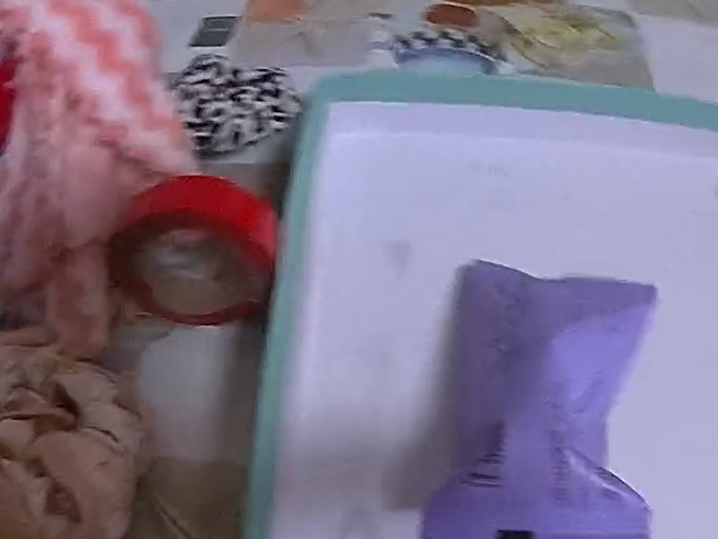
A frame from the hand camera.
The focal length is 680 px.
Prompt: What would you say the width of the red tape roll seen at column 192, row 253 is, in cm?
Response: Around 5 cm across.

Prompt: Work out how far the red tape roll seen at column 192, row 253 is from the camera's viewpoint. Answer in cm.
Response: 21 cm from the camera.

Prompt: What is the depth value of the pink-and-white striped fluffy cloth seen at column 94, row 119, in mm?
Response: Somewhere near 202 mm.

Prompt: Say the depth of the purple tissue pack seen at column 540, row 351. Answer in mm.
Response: Roughly 178 mm from the viewpoint.

